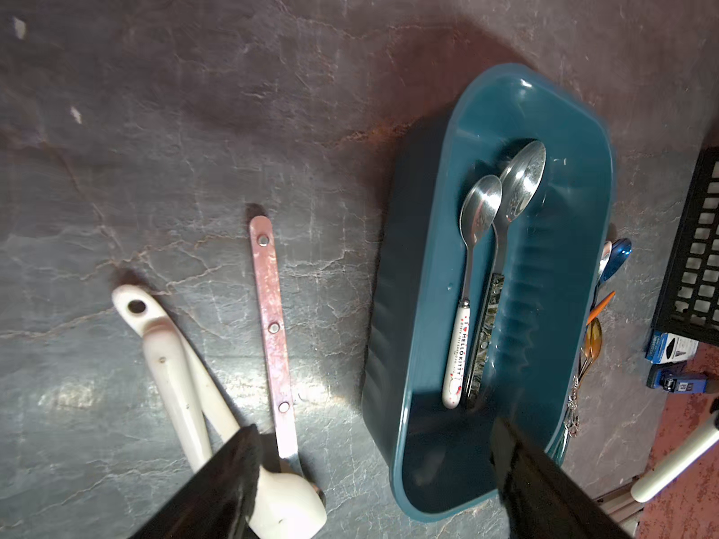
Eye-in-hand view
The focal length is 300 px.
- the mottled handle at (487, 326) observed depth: 25.0 centimetres
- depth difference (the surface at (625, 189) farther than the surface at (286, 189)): 16.8 centimetres
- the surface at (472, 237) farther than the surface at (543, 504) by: 15.9 centimetres
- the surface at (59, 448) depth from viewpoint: 14.9 centimetres
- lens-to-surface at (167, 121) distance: 14.3 centimetres
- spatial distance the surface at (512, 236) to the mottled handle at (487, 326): 7.7 centimetres
